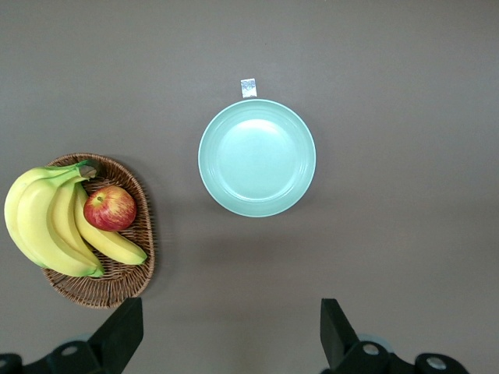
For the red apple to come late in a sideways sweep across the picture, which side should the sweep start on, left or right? Right.
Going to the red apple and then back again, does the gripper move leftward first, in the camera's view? Yes.
